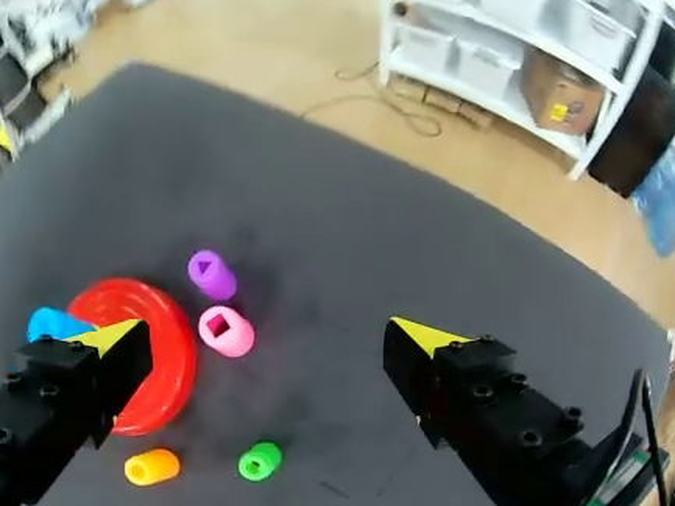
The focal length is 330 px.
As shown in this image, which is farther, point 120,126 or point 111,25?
point 111,25

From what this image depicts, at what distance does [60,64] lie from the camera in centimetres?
182.7

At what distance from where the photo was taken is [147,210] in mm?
362

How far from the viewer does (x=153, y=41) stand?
1.867 m

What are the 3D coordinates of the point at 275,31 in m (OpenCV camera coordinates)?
(-0.370, -1.482, 1.826)

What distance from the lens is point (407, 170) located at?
392mm

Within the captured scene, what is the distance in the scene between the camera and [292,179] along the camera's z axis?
38.4 cm

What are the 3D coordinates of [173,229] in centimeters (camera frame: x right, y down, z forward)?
(-19.0, -2.4, 35.2)

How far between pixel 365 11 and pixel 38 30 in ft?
9.422

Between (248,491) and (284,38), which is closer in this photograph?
(248,491)

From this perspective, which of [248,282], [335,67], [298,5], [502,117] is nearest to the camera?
[248,282]

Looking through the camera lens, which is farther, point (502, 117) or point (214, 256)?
point (502, 117)

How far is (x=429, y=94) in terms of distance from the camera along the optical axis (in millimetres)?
1464

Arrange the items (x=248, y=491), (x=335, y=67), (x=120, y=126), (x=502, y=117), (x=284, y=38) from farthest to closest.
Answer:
(x=284, y=38) → (x=335, y=67) → (x=502, y=117) → (x=120, y=126) → (x=248, y=491)

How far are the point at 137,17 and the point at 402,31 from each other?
267.4cm

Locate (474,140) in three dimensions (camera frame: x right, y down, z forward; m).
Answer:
(0.662, -0.496, 1.392)

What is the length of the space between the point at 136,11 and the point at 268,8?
1.623 m

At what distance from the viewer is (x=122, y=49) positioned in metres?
1.852

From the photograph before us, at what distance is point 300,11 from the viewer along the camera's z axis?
1.965 m

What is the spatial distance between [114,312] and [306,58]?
1837 mm

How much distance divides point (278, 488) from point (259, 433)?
0.059 metres

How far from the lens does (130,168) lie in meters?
0.390

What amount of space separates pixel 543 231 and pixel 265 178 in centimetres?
126.6
